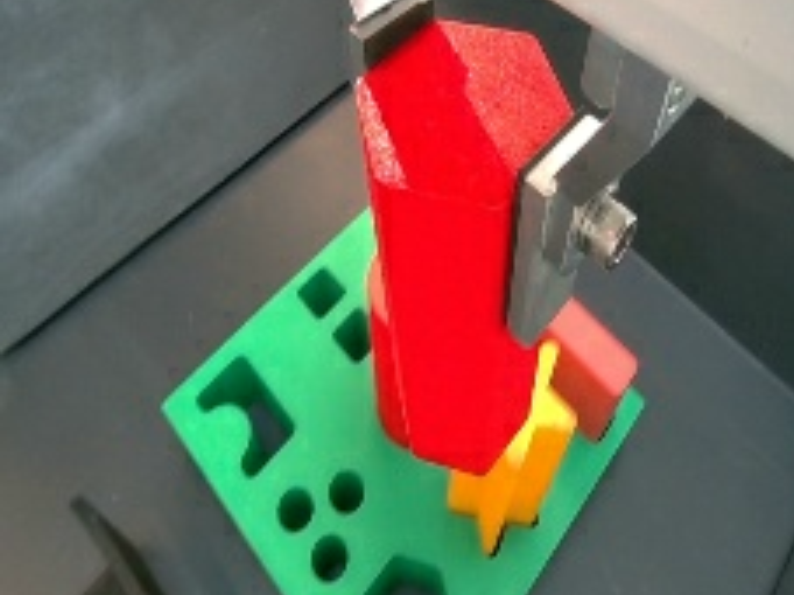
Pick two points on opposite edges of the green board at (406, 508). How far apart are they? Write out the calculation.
Real span: about 23.5 cm
Opposite edges: (200, 370), (525, 588)
Span in the image = sqrt((525 - 200)^2 + (588 - 370)^2) = 391 px
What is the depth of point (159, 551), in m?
0.367
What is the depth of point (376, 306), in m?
0.271
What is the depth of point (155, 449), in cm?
39.5
